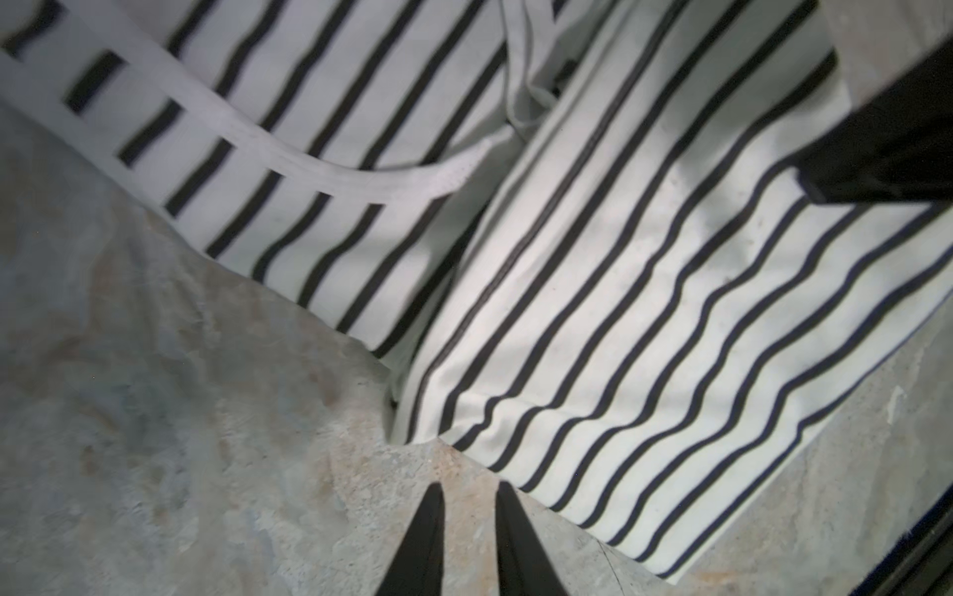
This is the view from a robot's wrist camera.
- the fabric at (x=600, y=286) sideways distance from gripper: Right: 0.058m.
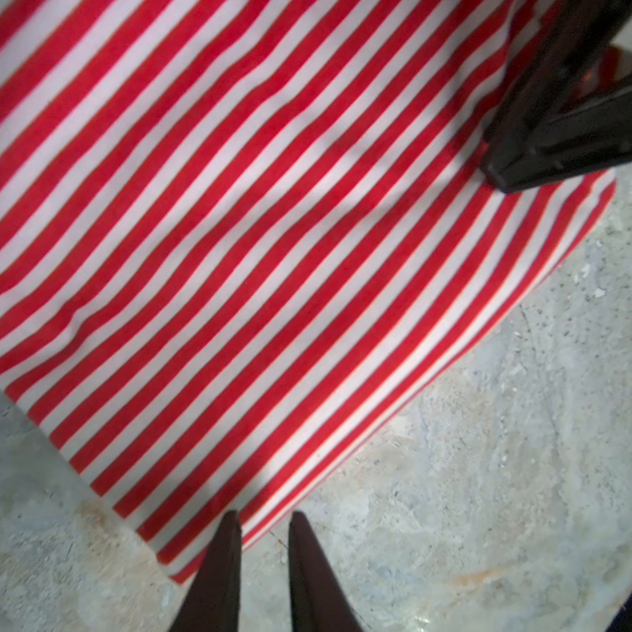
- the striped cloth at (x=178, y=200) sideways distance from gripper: Left: 0.027m.
